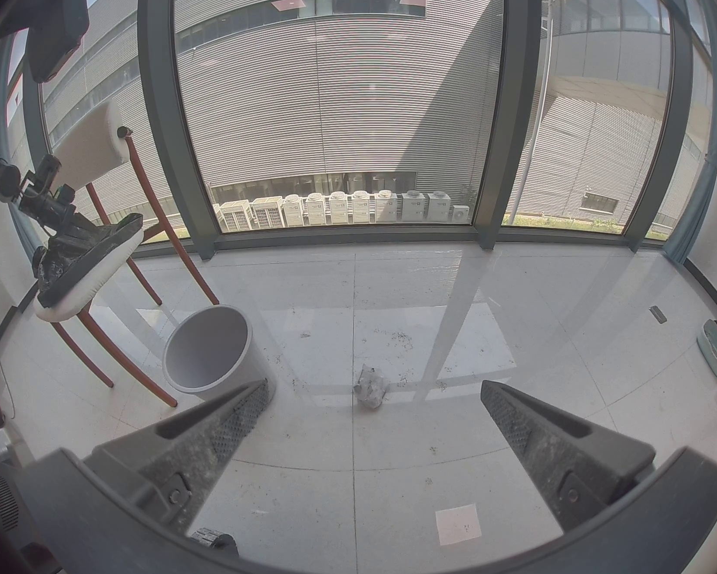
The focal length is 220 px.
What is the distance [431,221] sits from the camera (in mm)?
1108

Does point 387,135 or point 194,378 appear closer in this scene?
point 194,378

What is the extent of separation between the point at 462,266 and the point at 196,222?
1.295 metres

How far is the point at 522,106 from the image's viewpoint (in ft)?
1.811

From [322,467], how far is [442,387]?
37.7cm

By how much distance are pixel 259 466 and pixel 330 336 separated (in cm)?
42.7

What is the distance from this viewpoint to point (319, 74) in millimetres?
656

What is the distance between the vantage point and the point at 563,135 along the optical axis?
0.704 m

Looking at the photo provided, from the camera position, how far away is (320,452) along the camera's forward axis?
1.572 feet

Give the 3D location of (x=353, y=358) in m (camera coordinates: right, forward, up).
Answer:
(-0.017, 0.670, -0.218)

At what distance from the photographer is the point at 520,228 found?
1066 mm

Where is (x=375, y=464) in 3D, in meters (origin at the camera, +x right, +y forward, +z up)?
(0.033, 0.454, -0.421)

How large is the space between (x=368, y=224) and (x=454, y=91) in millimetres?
740

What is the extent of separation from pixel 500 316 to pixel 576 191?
3.324ft

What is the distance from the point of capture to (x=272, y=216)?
1.101 metres

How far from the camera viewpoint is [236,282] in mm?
948

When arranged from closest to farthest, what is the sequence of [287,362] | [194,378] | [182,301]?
[194,378]
[287,362]
[182,301]

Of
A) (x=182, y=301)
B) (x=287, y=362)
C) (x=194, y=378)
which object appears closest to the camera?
(x=194, y=378)

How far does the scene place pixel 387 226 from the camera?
1112 millimetres

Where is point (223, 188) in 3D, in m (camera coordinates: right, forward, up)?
(-0.689, 0.980, 0.482)

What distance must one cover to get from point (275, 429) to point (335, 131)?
1.072 meters

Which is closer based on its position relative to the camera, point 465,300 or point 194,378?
point 194,378

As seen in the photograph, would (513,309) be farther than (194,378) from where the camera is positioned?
Yes
